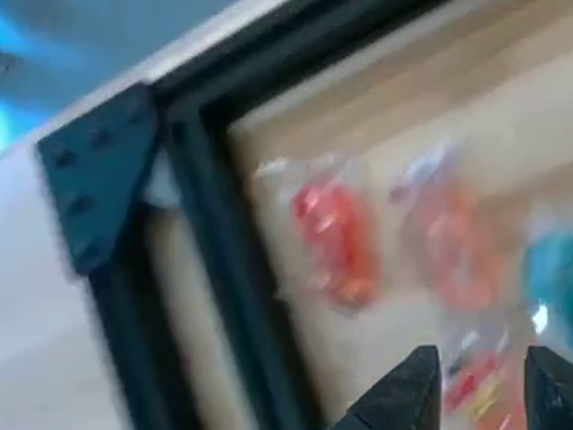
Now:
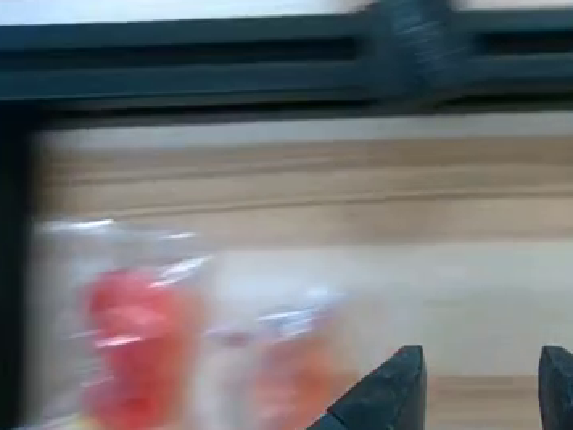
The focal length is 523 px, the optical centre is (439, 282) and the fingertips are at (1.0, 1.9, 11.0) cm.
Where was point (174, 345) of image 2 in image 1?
[356, 224]
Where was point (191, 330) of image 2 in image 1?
[363, 209]
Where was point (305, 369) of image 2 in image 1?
[449, 205]
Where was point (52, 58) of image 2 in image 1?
[225, 64]
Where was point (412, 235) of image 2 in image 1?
[494, 84]
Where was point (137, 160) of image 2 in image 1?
[292, 113]
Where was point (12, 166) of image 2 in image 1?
[224, 148]
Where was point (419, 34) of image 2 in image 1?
out of view
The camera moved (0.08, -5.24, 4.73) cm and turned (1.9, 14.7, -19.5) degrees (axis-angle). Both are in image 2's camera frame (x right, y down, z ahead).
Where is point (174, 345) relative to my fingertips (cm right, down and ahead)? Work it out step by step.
Match in image 1: (356, 224)
Lens distortion: small
Corrected for the turn = (356, 224) rotated by (-1.9, -14.7, 19.5) degrees = (236, 188)
Disparity in y = 188 − 345 = -157 px
Pixels from centre = 188 − 282 = -94 px
Depth = (focal length × move down − pixels from centre × move ahead) / disparity = (523 × (-5.24) − (-94) × 4.73) / (-157) = (-2740.52 − (-444.62)) / (-157) = -2295.9 / (-157) = 14.6 cm
Right of the camera = (x − centre x) × depth / focal length = (174 − 439) × 14.6 / 523 = -7.4 cm
Down from the camera = (y − centre y) × depth / focal length = (345 − 282) × 14.6 / 523 = 1.8 cm
Offset = (right, down, depth) − fingertips = (-7.4, 1.8, 14.6) − (1.0, 1.9, 11.0) = (-8.4, -0.1, 3.6) cm
Between the fingers? no
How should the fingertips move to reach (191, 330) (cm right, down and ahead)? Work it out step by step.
Match in image 1: (363, 209)
Lens distortion: small
Corrected for the turn = (363, 209) rotated by (-1.9, -14.7, 19.5) degrees = (250, 176)
Disparity in y = 176 − 330 = -154 px
Pixels from centre = 176 − 282 = -106 px
Depth = (focal length × move down − pixels from centre × move ahead) / disparity = (523 × (-5.24) − (-106) × 4.73) / (-154) = (-2740.52 − (-501.38)) / (-154) = -2239.14 / (-154) = 14.5 cm
Right of the camera = (x − centre x) × depth / focal length = (191 − 439) × 14.5 / 523 = -6.9 cm
Down from the camera = (y − centre y) × depth / focal length = (330 − 282) × 14.5 / 523 = 1.3 cm
Offset = (right, down, depth) − fingertips = (-6.9, 1.3, 14.5) − (1.0, 1.9, 11.0) = (-7.9, -0.6, 3.5) cm
Between the fingers? no
